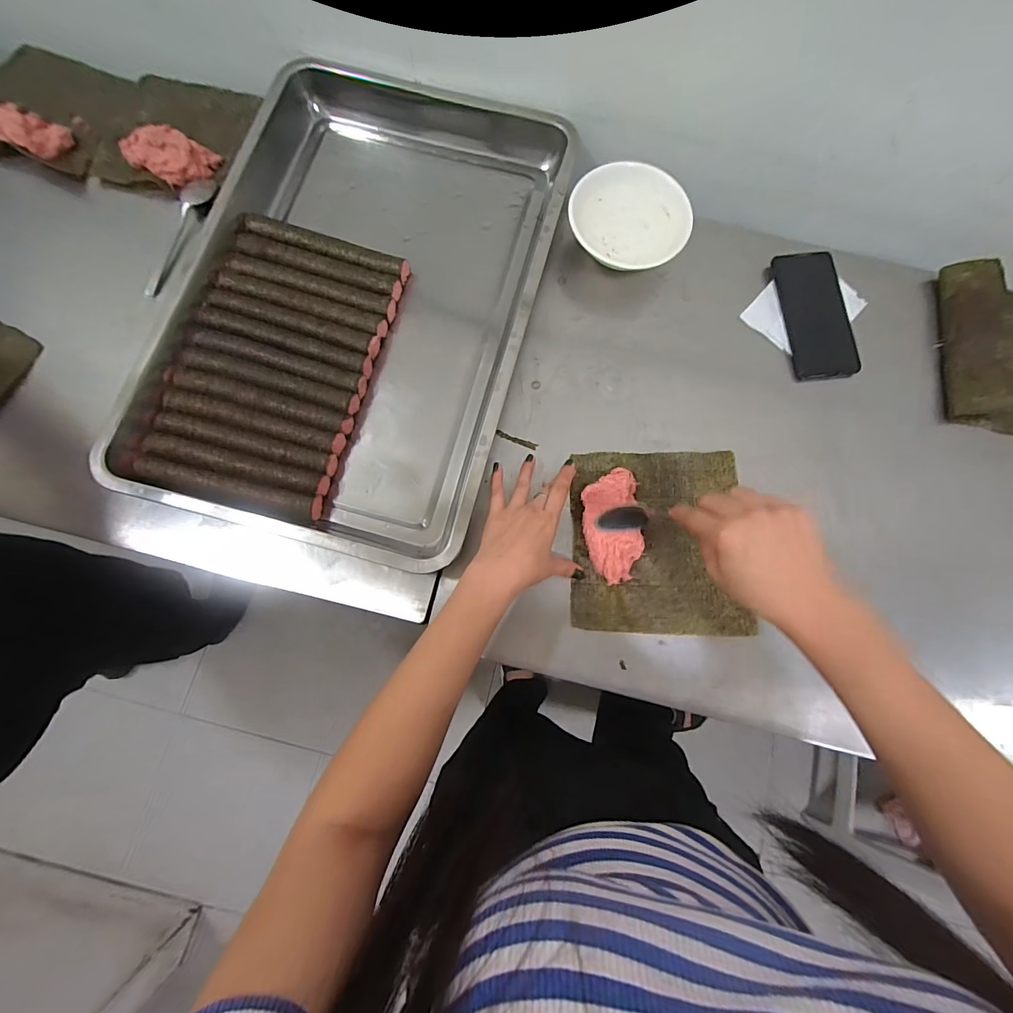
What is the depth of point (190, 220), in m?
0.522
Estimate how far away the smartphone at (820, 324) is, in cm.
53.5
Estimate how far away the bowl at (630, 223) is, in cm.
53.4
